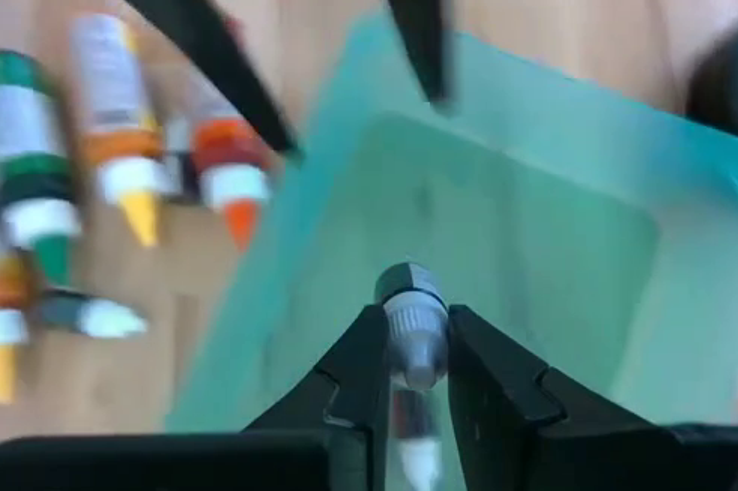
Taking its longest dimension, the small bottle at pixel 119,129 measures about 0.121 meters.
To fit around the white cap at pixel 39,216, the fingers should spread 0.018 meters.
